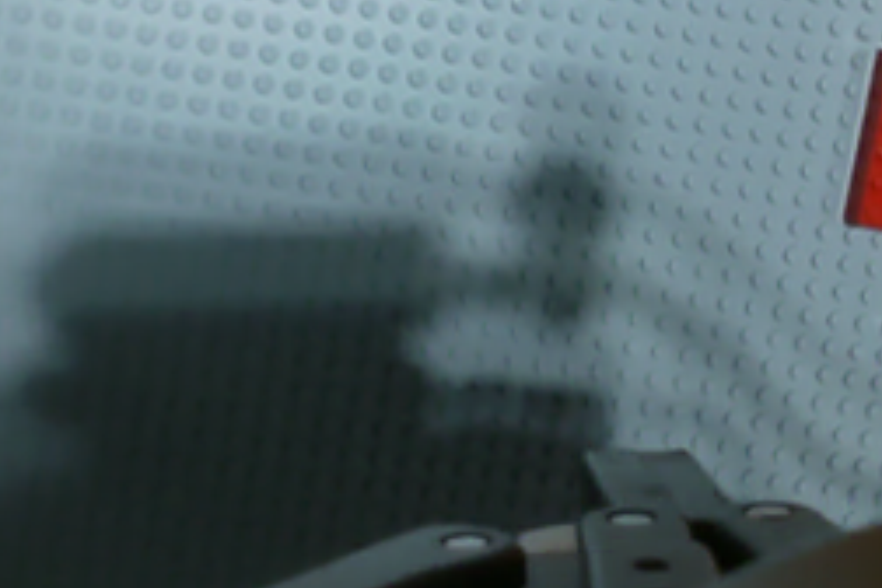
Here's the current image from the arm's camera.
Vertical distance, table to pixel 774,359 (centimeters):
0.0
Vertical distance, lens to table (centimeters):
41.4
